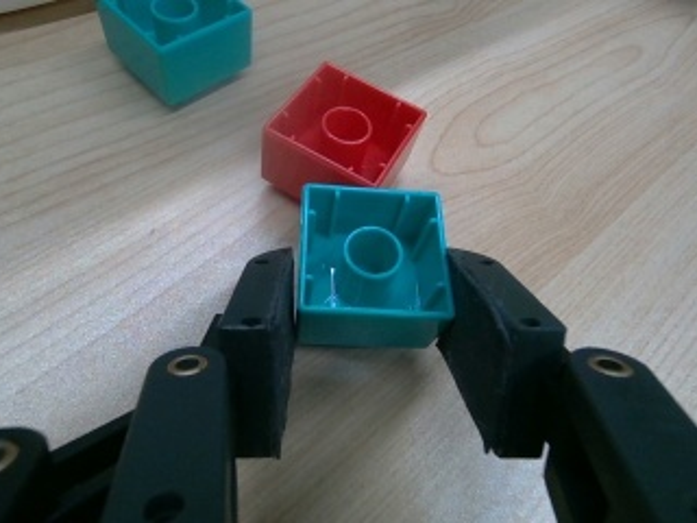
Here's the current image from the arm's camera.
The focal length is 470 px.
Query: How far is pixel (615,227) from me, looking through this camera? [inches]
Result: 5.9 inches
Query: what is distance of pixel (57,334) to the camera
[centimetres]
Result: 10.2 centimetres
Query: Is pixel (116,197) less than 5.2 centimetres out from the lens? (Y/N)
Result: N
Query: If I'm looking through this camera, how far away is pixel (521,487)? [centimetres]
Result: 10.6 centimetres
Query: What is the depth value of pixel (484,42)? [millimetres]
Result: 186 millimetres
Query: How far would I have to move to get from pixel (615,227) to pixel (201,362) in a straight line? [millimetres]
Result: 136 millimetres
